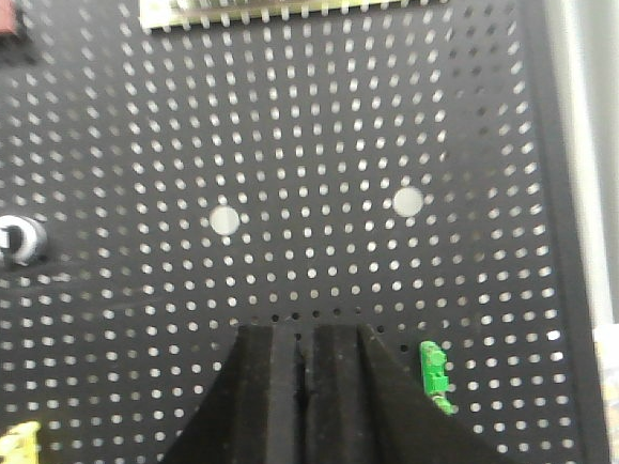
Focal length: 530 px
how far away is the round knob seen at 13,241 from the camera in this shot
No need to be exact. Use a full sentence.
From where the picture was taken, the round knob seen at 13,241 is about 391 mm away.

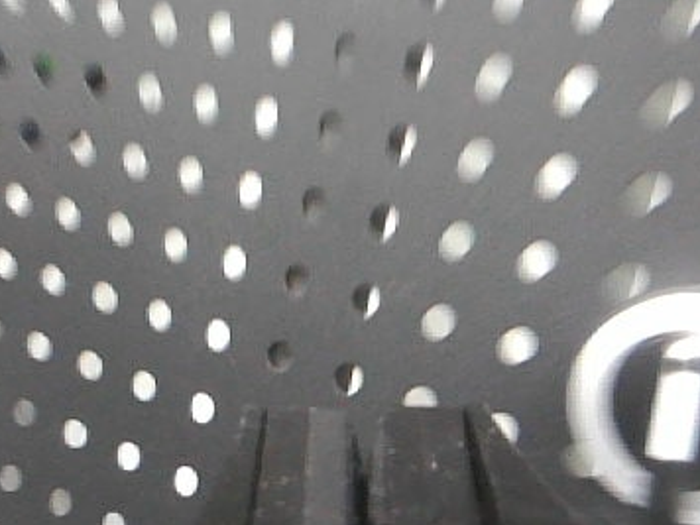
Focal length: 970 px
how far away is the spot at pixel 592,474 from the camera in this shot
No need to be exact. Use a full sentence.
From where the picture was taken, the spot at pixel 592,474 is about 176 mm away.

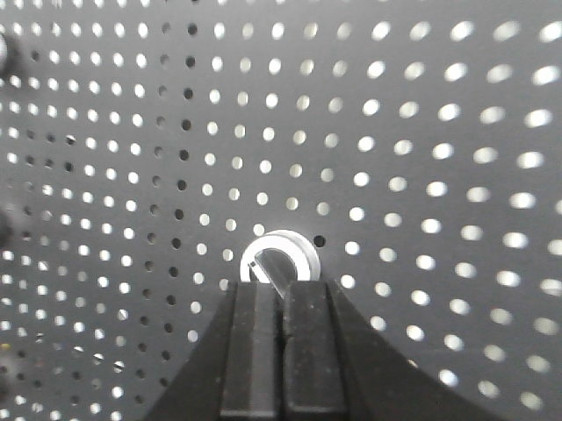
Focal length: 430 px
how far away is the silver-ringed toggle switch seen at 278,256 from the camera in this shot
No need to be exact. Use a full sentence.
From where the picture was taken, the silver-ringed toggle switch seen at 278,256 is about 195 mm away.

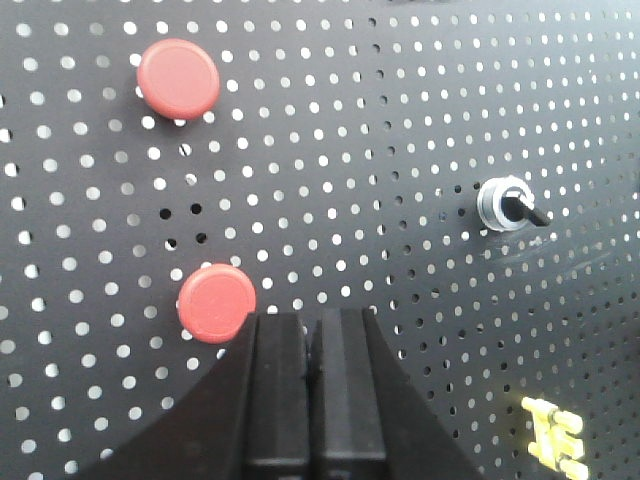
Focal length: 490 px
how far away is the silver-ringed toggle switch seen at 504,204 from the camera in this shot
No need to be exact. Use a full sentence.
From where the picture was taken, the silver-ringed toggle switch seen at 504,204 is about 329 mm away.

